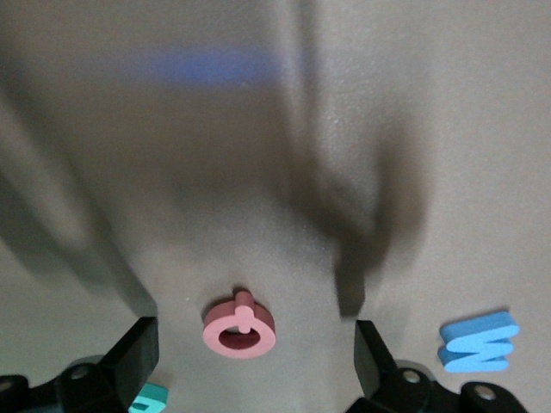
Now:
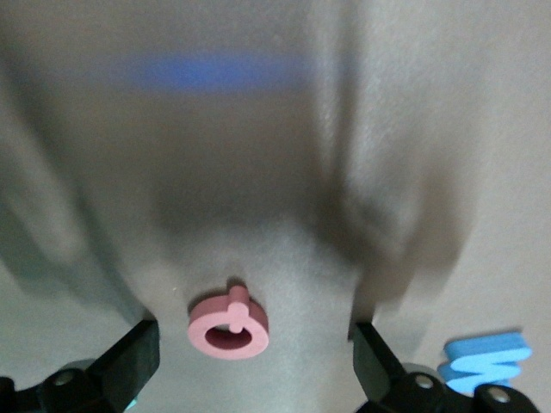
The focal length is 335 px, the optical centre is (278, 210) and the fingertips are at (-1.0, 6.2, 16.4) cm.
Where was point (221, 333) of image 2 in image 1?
[232, 335]
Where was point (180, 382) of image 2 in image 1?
[201, 382]
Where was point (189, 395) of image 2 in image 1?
[212, 394]
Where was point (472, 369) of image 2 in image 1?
[467, 349]
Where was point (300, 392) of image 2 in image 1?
[310, 385]
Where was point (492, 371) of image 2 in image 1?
[486, 349]
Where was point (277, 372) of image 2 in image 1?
[288, 367]
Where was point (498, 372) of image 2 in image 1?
[492, 350]
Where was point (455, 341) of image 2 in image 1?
[449, 324]
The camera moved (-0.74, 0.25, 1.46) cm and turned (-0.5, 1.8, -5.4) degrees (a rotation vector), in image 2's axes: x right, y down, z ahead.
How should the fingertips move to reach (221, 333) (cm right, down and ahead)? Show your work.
In image 1: (232, 335)
Lens distortion: small
Without the rotation = (232, 335) rotated by (0.5, -1.8, 5.4) degrees = (210, 327)
Shift in x = 210 - 221 = -11 px
Pixels from centre = 210 - 278 = -68 px
Depth = (focal length * move right - pixels from centre * move ahead) / shift = (335 * (-0.74) - (-68) * 1.46) / (-11) = (-247.9 - (-99.28)) / (-11) = -148.62 / (-11) = 13.5 cm
Right of the camera = (x - centre x) * depth / focal length = (221 - 278) * 13.5 / 335 = -2.3 cm
Down from the camera = (y - centre y) * depth / focal length = (333 - 210) * 13.5 / 335 = 5.0 cm
From the fingertips = (right, down, depth) - fingertips = (-2.3, 5.0, 13.5) - (-1.0, 6.2, 16.4) = (-1.3, -1.2, -2.9) cm
Between the fingers? maybe
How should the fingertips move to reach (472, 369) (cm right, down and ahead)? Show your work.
In image 1: (467, 349)
Lens distortion: small
Without the rotation = (467, 349) rotated by (0.5, -1.8, 5.4) degrees = (439, 360)
Shift in x = 439 - 472 = -33 px
Pixels from centre = 439 - 278 = 161 px
Depth = (focal length * move right - pixels from centre * move ahead) / shift = (335 * (-0.74) - 161 * 1.46) / (-33) = (-247.9 - 235.06) / (-33) = -482.96 / (-33) = 14.6 cm
Right of the camera: about 8.6 cm
Down from the camera: about 7.0 cm
From the fingertips = (right, down, depth) - fingertips = (8.6, 7.0, 14.6) - (-1.0, 6.2, 16.4) = (9.6, 0.8, -1.8) cm
Between the fingers? no
